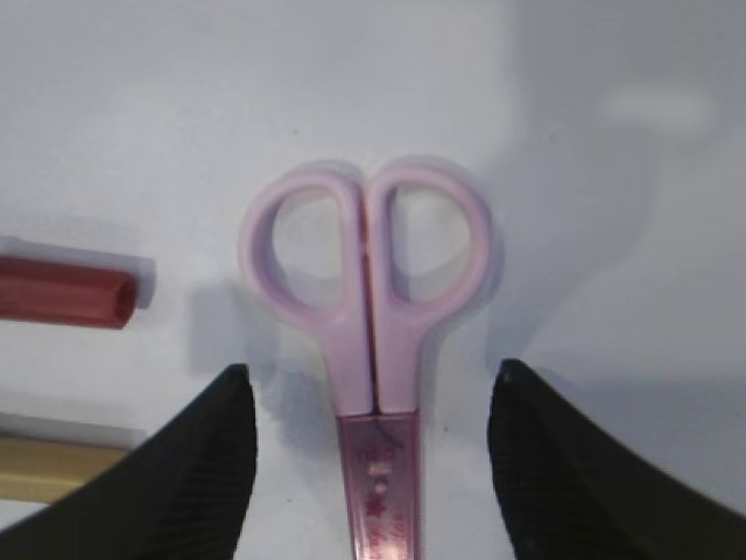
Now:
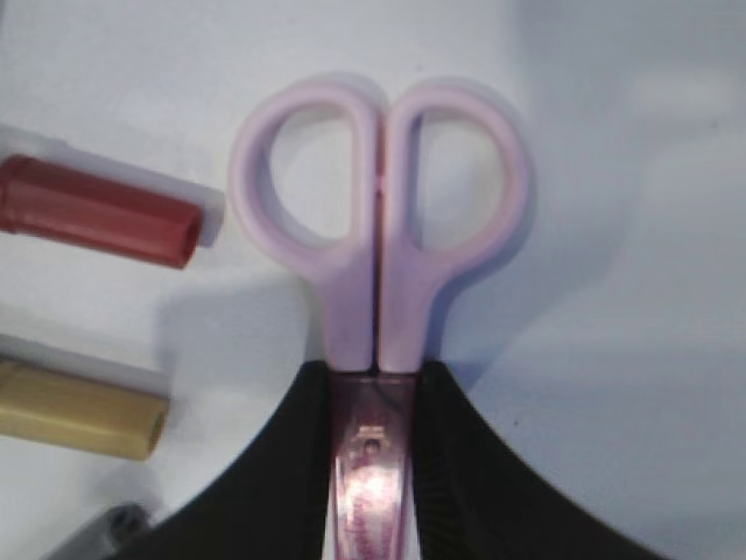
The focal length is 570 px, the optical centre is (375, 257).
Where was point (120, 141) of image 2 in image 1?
[61, 230]
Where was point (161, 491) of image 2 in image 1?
hidden
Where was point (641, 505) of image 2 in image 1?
hidden
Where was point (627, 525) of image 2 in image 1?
hidden
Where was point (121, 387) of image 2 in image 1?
[91, 445]
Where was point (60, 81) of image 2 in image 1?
[7, 189]
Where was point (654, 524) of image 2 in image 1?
hidden
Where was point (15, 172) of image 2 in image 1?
out of view
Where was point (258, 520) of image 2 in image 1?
on the gripper
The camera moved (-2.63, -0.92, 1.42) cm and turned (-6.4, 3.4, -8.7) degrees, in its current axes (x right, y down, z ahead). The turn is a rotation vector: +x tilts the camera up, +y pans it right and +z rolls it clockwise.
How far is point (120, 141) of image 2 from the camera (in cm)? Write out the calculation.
Match in image 1: (61, 230)
Lens distortion: small
Corrected for the turn = (61, 230) rotated by (6.4, -3.4, 8.7) degrees = (23, 111)
Parallax in x = 23 − 120 = -97 px
Pixels from centre = 23 − 375 = -352 px
Depth = (focal length × move right − pixels from centre × move ahead) / parallax = (570 × (-2.63) − (-352) × 1.42) / (-97) = (-1499.1 − (-499.84)) / (-97) = -999.26 / (-97) = 10.3 cm
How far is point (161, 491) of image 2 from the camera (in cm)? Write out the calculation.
Match in image 1: hidden, so can't triangulate
Estimated depth ≈ 12.8 cm
